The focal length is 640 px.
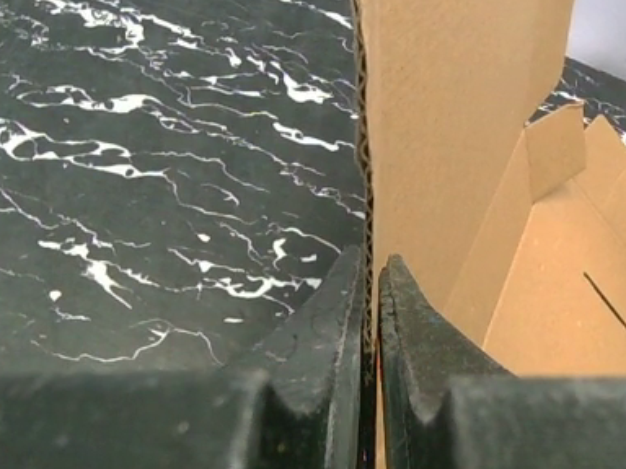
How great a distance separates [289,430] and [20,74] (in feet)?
1.513

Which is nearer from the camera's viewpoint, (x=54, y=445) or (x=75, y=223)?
(x=54, y=445)

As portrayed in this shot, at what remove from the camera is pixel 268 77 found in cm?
51.9

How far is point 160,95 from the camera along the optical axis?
471 millimetres

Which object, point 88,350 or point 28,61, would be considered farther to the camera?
point 28,61

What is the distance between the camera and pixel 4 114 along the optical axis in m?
0.419

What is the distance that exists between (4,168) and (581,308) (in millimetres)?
378

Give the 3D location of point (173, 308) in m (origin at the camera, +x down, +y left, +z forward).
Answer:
(0.041, 0.077, 0.373)

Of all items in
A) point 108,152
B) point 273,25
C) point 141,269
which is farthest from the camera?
point 273,25

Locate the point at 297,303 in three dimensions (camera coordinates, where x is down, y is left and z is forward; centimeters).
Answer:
(4.2, 0.9, 39.9)

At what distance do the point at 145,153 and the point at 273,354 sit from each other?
36.8cm

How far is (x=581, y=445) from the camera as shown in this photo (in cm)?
3.1

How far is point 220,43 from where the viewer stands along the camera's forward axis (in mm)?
527

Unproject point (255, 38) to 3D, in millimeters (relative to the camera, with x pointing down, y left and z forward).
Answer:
(-169, 49, 546)

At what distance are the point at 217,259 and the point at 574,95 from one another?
45.7cm

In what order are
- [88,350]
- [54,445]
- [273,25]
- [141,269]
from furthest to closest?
[273,25] > [141,269] > [88,350] > [54,445]

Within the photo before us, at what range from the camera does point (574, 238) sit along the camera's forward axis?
0.445m

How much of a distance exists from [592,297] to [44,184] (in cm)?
36.6

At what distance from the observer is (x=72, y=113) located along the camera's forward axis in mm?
436

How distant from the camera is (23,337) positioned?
34.0 cm

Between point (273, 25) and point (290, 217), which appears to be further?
point (273, 25)

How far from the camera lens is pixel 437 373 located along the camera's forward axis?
0.257 feet
